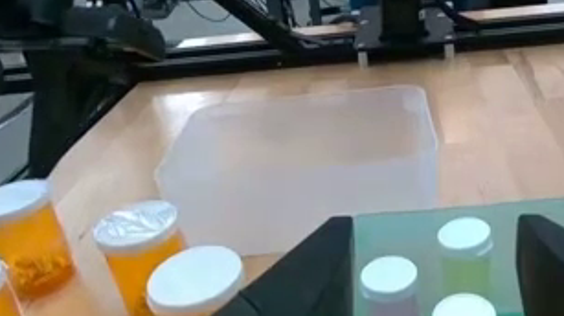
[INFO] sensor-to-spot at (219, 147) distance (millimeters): 505
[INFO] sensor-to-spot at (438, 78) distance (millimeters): 641
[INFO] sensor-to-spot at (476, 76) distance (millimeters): 628
